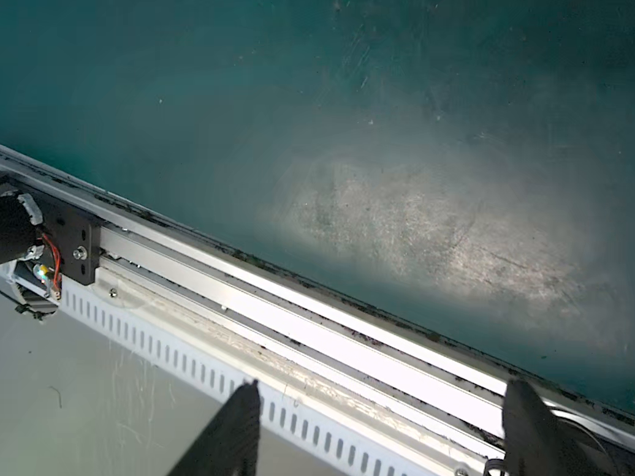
farther one between the surface at (607, 378) and the surface at (377, 400) - the surface at (377, 400)
the surface at (561, 353) range from camera - 0.256 m
larger camera distance the surface at (1, 298) or the surface at (69, 280) - the surface at (1, 298)
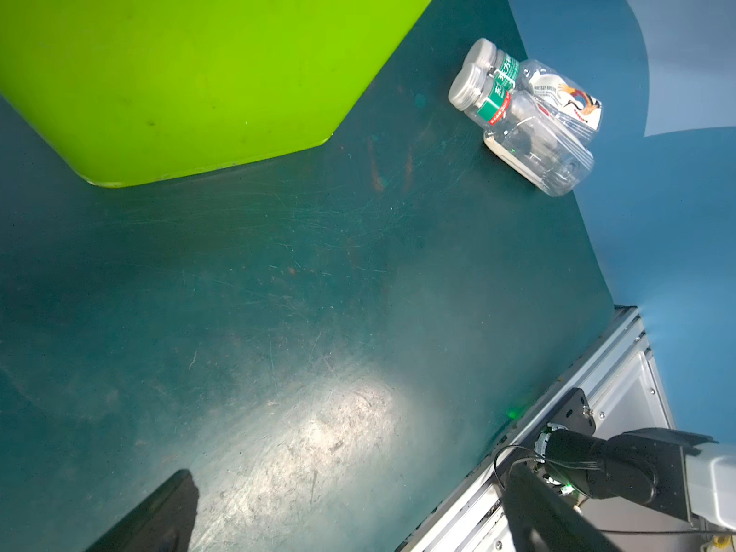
farther one between the surface at (303, 426) and the surface at (94, 363) - the surface at (303, 426)
the surface at (528, 497) range from camera - 0.078 m
larger camera distance the surface at (291, 491) or the surface at (125, 59) - the surface at (291, 491)
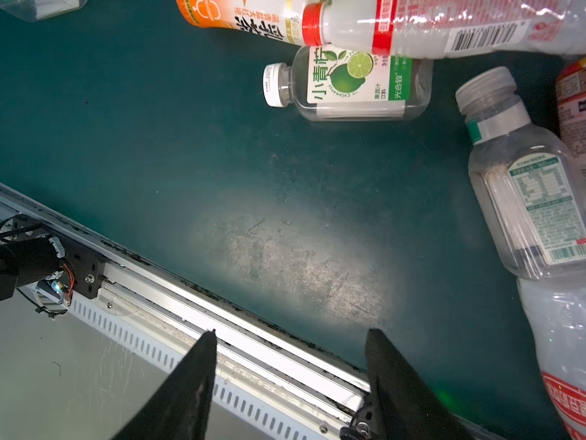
farther one between the surface at (30, 68) and the surface at (449, 204) - the surface at (30, 68)
the surface at (532, 86) range from camera - 0.226 m
larger camera distance the surface at (240, 357) or the surface at (315, 193) - the surface at (240, 357)
